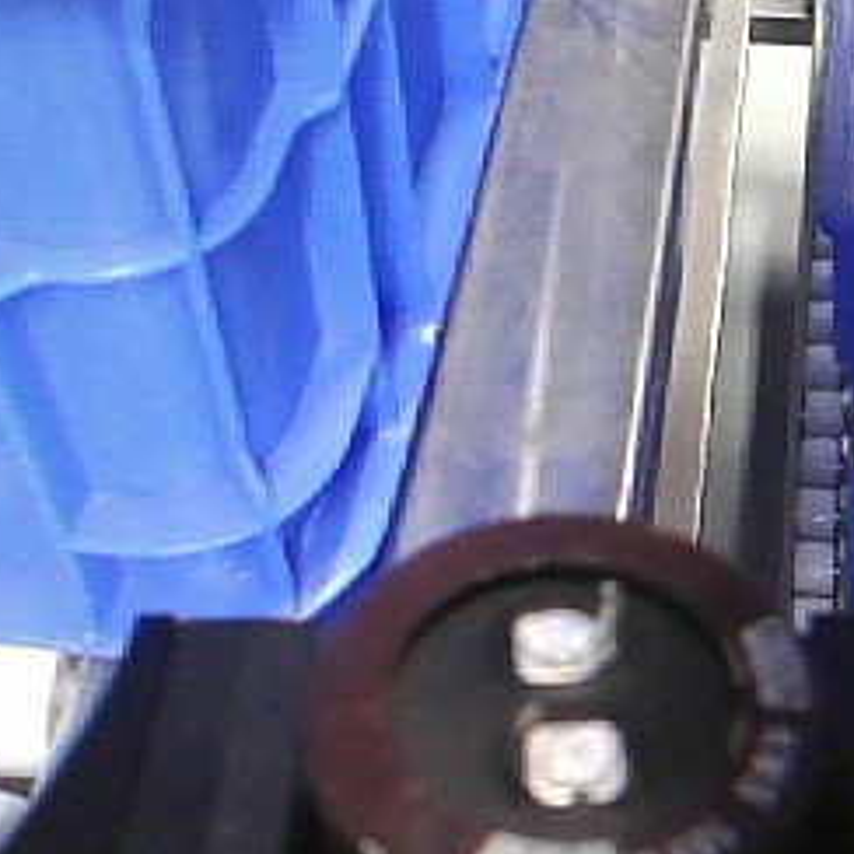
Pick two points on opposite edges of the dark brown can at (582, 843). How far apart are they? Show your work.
True size: about 2.4 cm
Edge pixels: (327, 843), (792, 843)
Apparent size = 792 - 327 = 465 px
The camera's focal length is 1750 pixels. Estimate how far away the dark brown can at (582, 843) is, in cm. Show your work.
Depth = focal length * true size / apparent size = 1750 * 2.4 / 465 = 9.0 cm
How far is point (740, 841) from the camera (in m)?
0.089
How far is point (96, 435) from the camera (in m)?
0.249
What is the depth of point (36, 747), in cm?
28.9
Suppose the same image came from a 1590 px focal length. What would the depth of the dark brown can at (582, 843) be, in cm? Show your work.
Depth = focal length * true size / apparent size = 1590 * 2.4 / 465 = 8.2 cm
